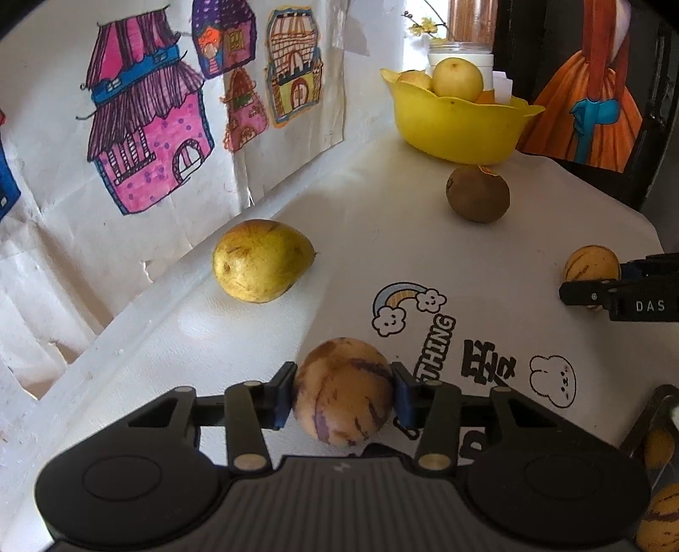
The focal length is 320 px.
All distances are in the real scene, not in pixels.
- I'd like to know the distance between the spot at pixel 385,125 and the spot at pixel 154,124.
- I'd say 369 mm.
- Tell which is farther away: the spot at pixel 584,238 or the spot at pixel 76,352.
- My answer is the spot at pixel 584,238.
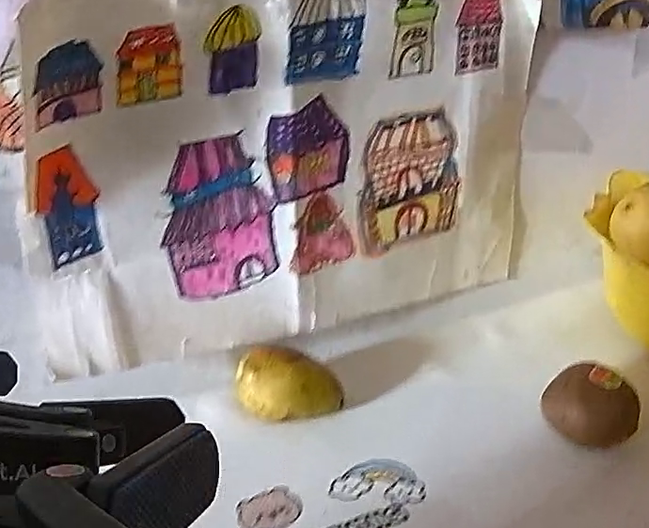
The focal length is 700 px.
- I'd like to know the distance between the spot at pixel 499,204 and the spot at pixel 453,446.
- I'd say 200 mm.
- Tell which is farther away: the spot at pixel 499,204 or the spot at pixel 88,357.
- My answer is the spot at pixel 499,204.
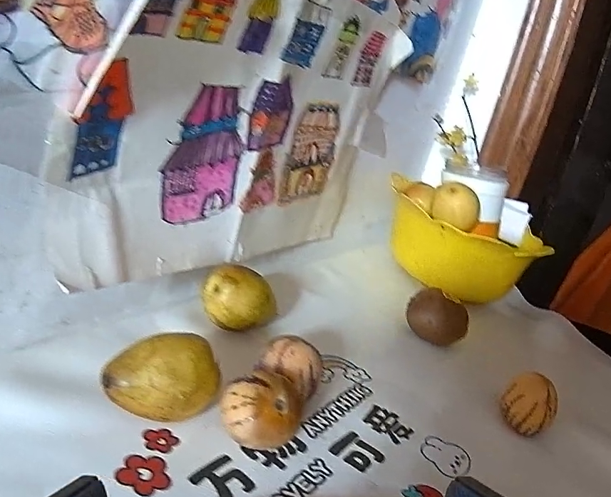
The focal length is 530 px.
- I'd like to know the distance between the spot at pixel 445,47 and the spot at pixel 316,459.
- I'd say 558 mm.
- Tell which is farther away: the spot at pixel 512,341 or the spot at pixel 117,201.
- My answer is the spot at pixel 512,341.
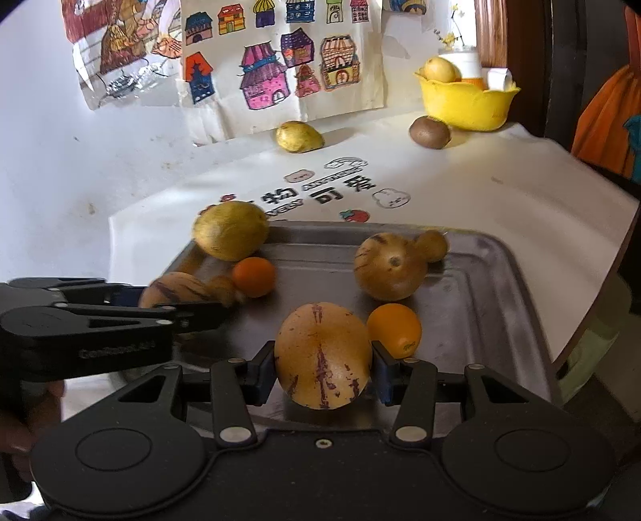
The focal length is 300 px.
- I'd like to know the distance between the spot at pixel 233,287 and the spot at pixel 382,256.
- I'd say 114 mm.
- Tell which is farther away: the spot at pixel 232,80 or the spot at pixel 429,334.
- My answer is the spot at pixel 232,80.
